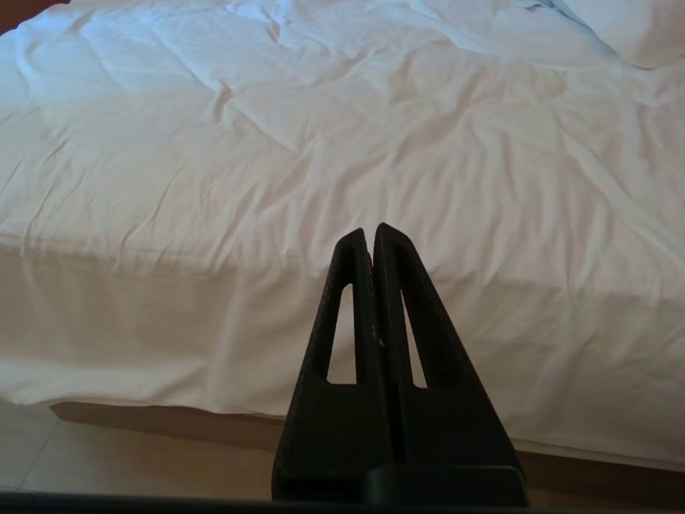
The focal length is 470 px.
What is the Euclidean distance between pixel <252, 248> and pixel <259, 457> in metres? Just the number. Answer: 0.546
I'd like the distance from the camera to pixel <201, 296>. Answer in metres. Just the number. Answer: 0.462
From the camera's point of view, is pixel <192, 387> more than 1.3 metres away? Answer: No.
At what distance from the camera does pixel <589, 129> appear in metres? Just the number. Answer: 0.533
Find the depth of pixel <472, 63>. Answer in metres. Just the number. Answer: 0.685
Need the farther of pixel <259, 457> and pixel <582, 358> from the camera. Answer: pixel <259, 457>
